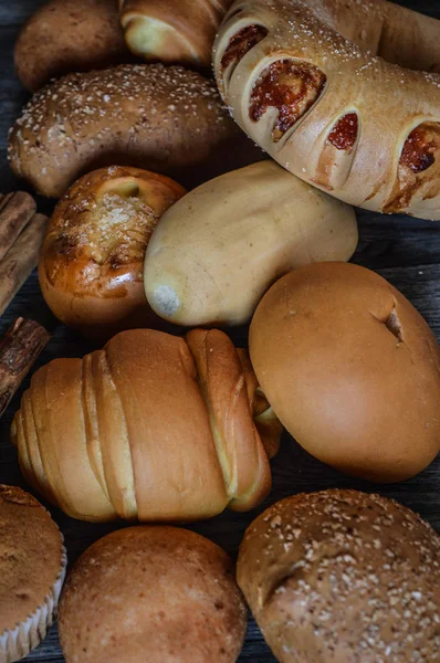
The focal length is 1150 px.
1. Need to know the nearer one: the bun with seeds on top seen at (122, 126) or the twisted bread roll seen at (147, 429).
I'd say the twisted bread roll.
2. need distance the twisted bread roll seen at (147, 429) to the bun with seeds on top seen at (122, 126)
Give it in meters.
0.168 m
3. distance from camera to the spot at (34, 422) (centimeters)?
I'd say 46.3 cm.
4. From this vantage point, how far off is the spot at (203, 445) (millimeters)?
The spot at (203, 445) sits about 451 mm away.
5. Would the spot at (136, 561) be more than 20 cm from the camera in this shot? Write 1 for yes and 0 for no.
1
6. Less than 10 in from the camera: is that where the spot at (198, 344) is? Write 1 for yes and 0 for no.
0
